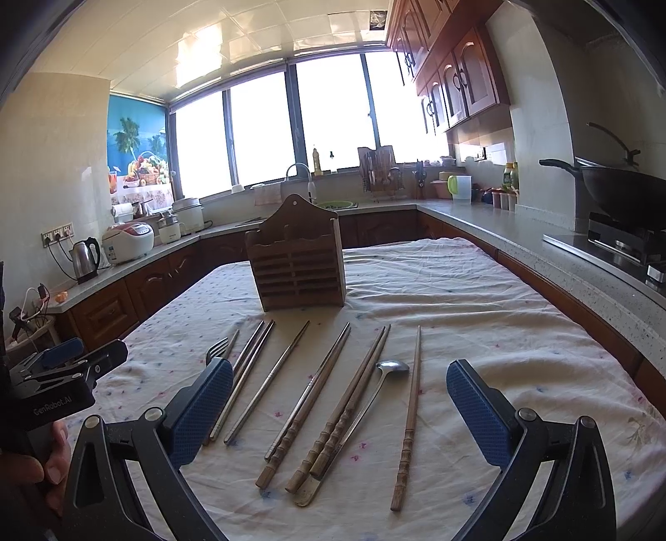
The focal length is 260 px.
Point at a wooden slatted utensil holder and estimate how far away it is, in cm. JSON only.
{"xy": [294, 252], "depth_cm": 38.7}
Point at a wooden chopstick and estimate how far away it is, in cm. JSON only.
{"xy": [299, 476], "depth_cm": 14.3}
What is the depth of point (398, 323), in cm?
33.5
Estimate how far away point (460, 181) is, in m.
1.17
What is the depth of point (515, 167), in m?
0.95
